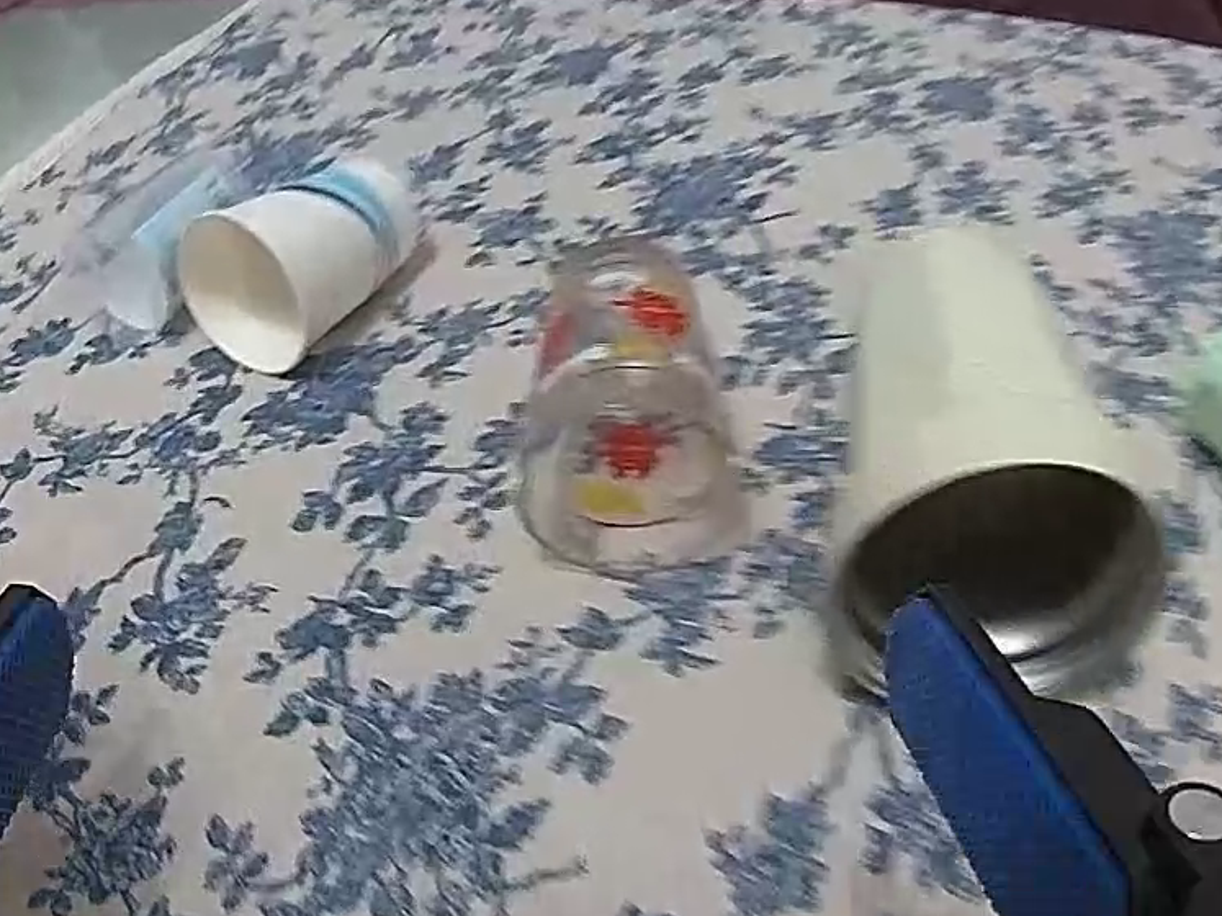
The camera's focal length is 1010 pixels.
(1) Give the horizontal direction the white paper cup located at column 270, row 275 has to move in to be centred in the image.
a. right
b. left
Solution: a
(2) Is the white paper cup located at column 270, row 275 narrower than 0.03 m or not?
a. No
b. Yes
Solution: a
